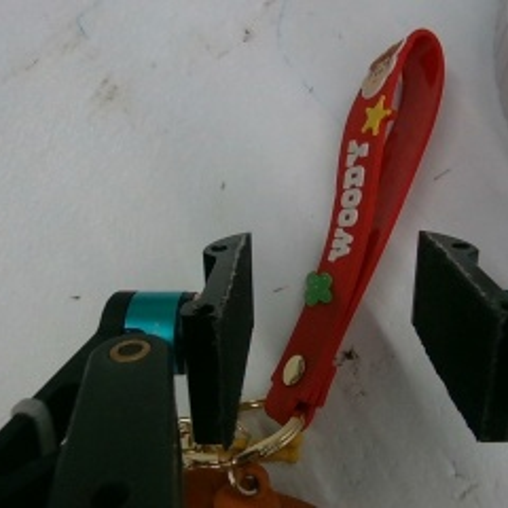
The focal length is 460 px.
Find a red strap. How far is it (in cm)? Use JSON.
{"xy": [386, 132], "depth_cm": 11.8}
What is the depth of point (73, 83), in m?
0.172
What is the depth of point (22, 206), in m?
0.161
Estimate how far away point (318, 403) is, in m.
0.110
